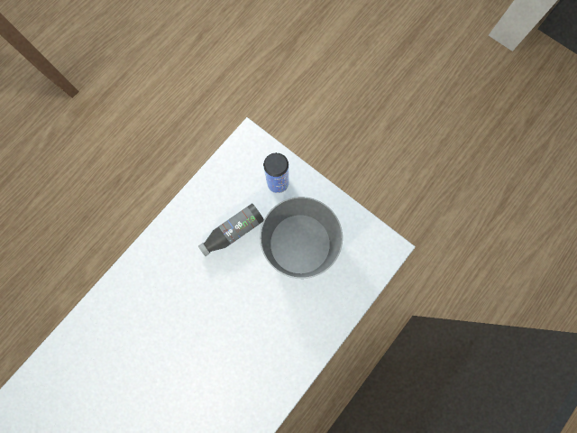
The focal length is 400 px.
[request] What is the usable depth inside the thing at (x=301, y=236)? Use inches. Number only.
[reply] 3.9
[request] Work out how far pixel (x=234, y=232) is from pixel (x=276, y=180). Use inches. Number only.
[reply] 5.9
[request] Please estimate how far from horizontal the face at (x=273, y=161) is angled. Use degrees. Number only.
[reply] 1
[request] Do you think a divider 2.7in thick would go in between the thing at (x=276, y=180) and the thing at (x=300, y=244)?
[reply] No
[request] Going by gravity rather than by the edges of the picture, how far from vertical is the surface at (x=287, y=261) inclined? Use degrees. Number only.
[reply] 90
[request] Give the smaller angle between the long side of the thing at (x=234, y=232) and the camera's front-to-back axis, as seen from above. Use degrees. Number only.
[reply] 56
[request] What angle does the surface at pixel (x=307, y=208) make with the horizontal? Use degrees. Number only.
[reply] 80
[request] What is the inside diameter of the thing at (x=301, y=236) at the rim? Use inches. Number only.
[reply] 6.6
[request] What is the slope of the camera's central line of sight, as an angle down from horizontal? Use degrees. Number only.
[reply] 78
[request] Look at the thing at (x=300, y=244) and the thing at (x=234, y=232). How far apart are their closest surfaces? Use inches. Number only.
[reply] 0.8
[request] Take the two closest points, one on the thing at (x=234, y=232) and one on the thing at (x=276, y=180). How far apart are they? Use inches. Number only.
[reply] 2.2
